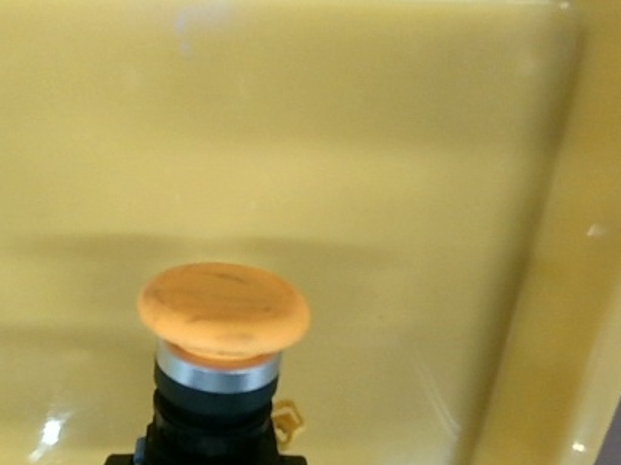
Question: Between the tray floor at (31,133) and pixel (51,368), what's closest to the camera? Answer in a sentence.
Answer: It's the tray floor at (31,133).

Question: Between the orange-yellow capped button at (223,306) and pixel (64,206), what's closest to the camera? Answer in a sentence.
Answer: It's the orange-yellow capped button at (223,306).

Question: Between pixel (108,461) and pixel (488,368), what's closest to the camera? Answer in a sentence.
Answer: It's pixel (108,461).

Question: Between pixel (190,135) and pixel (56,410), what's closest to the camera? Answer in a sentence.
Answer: It's pixel (190,135).

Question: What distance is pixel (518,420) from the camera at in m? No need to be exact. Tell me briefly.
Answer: About 0.21 metres.

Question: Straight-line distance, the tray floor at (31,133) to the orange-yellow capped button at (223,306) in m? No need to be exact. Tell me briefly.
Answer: Approximately 0.07 metres.

